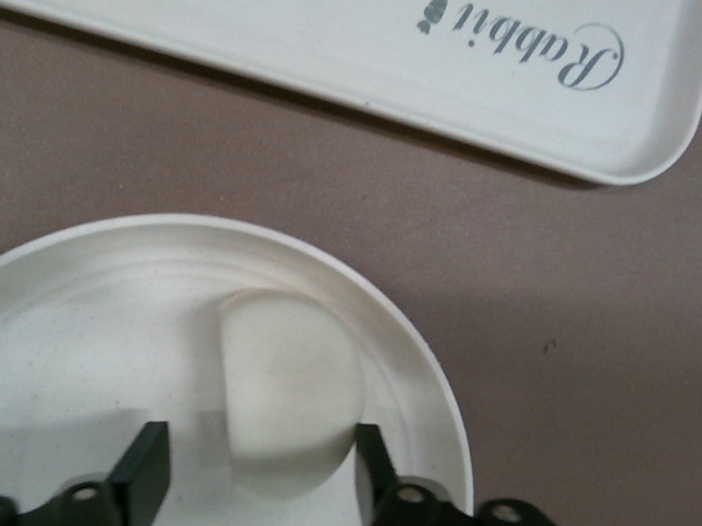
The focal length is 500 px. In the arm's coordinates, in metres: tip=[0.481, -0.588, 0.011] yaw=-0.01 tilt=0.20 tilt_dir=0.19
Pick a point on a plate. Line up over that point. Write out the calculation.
Plate: pixel (30, 349)
Going straight down, the gripper lands at: (260, 466)
Offset right in the picture ~ -0.072 m
Offset up in the picture ~ 0.040 m
Picture right, in the arm's axes = (cos(yaw), sin(yaw)) = (cos(-0.01), sin(-0.01)) = (1.000, -0.010)
Picture up, in the arm's axes = (-sin(yaw), cos(yaw)) = (0.010, 1.000)
Move = offset right * picture right + offset up * picture up = -0.072 * (1.000, -0.010) + 0.040 * (0.010, 1.000) = (-0.072, 0.041) m
Target = tip + move = (0.481, -0.588) + (-0.072, 0.041) = (0.409, -0.547) m
Length of the move = sqrt((-0.072)**2 + 0.041**2) = 0.083 m
Lined up before moving (within 0.02 m)? 0.083 >= 0.02, so no
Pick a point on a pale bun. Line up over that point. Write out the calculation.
Pale bun: pixel (288, 394)
Going straight down, the gripper lands at: (260, 466)
Offset right in the picture ~ 0.006 m
Offset up in the picture ~ 0.030 m
Picture right, in the arm's axes = (cos(yaw), sin(yaw)) = (cos(-0.01), sin(-0.01)) = (1.000, -0.010)
Picture up, in the arm's axes = (-sin(yaw), cos(yaw)) = (0.010, 1.000)
Move = offset right * picture right + offset up * picture up = 0.006 * (1.000, -0.010) + 0.030 * (0.010, 1.000) = (0.006, 0.030) m
Target = tip + move = (0.481, -0.588) + (0.006, 0.030) = (0.487, -0.558) m
Length of the move = sqrt(0.006**2 + 0.030**2) = 0.031 m
Lined up before moving (within 0.02 m)? 0.031 >= 0.02, so no
